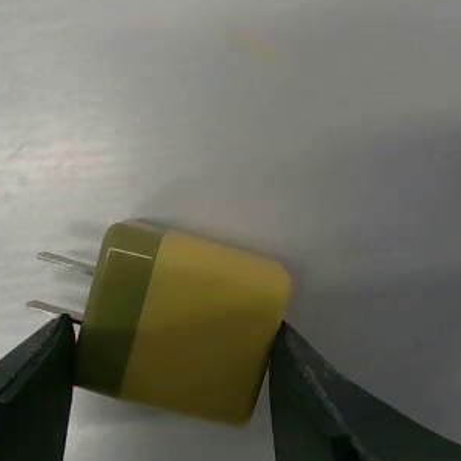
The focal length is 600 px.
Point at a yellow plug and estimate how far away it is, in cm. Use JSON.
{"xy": [182, 318], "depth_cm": 14.3}
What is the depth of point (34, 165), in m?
0.16
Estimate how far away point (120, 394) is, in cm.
14.7
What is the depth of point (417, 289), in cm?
16.3
